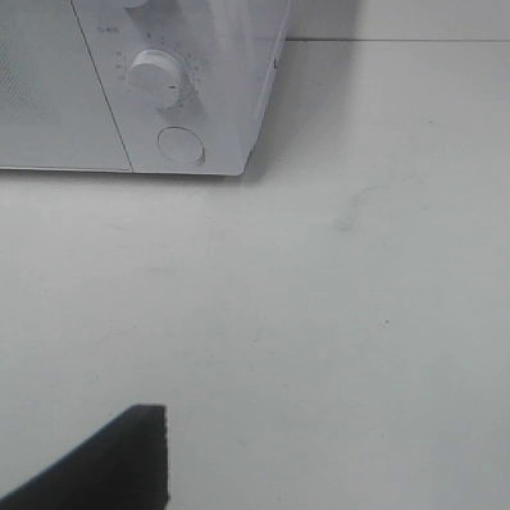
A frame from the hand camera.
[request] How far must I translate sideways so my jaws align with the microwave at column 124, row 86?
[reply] 15.5 cm to the left
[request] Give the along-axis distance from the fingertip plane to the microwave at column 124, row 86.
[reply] About 39.2 cm
